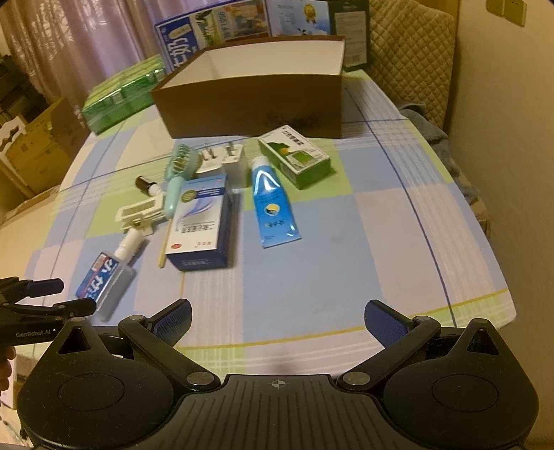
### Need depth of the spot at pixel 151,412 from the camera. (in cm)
Looks like 4.0 centimeters.

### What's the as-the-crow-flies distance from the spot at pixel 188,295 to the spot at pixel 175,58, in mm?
About 609 millimeters apart.

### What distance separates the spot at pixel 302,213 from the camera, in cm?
33.7 centimeters or so.

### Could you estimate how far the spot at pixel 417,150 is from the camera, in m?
It's about 0.379 meters away.

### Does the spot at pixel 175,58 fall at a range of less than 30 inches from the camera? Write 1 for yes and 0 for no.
1

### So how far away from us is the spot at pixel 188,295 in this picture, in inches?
That's 11.4 inches.

